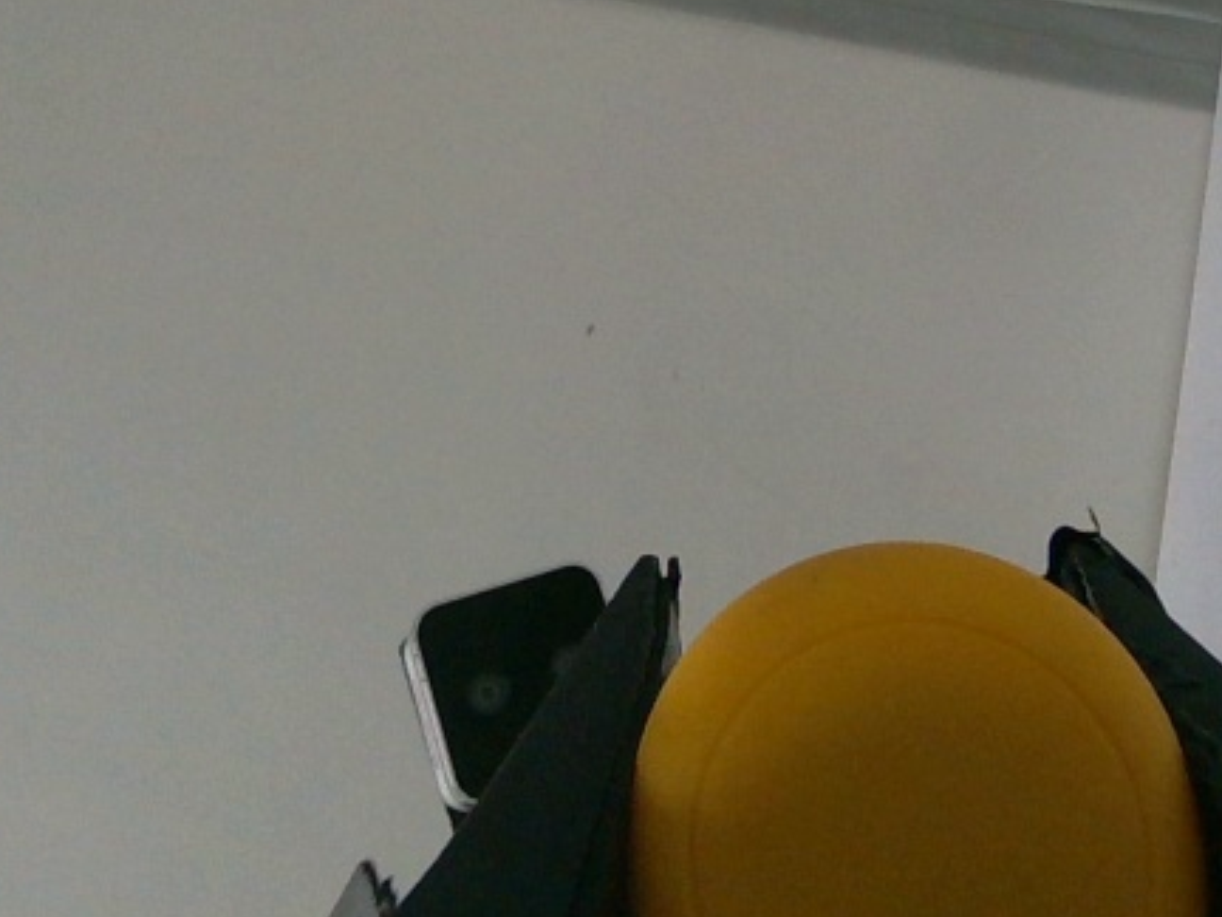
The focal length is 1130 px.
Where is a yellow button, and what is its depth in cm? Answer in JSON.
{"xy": [912, 771], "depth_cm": 7.1}
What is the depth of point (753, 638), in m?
0.076
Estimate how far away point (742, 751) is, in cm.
7.1
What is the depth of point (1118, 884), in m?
0.068
